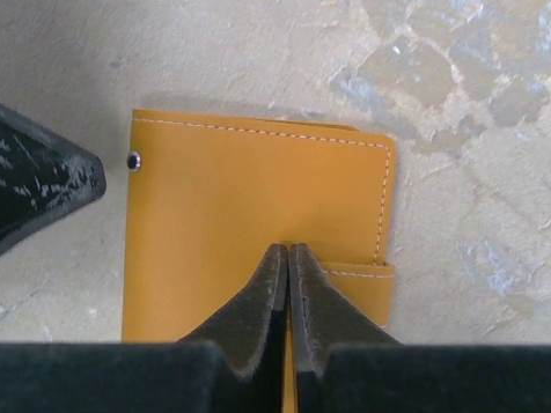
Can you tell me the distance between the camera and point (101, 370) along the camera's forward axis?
0.034 metres

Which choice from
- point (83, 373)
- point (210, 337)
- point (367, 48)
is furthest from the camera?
point (367, 48)

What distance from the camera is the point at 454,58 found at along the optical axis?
0.157 meters

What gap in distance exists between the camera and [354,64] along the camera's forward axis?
0.158 metres

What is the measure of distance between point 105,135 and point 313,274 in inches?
3.44

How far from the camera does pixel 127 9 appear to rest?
157 mm

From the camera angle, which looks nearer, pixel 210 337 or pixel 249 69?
pixel 210 337

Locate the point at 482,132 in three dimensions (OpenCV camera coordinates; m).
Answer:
(0.067, -0.024, 0.160)

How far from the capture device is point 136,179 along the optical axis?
0.162 m

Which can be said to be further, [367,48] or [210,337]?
[367,48]

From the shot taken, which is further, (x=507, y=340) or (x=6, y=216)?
(x=507, y=340)

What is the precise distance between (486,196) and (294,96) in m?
0.071

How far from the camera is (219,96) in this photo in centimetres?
16.0

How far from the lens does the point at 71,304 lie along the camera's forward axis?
17.0 cm

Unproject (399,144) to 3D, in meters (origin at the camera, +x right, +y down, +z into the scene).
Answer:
(0.040, -0.020, 0.161)

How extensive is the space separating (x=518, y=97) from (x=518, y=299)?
2.63 inches

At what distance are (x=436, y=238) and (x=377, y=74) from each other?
57mm

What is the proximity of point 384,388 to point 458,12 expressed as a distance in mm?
152

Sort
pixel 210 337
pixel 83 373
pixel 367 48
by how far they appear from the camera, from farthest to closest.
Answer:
pixel 367 48
pixel 210 337
pixel 83 373

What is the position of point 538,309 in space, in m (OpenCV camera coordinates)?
(0.089, 0.035, 0.166)

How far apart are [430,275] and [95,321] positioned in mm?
113

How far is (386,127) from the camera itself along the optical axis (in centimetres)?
16.0

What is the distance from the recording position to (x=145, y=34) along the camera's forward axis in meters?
0.158
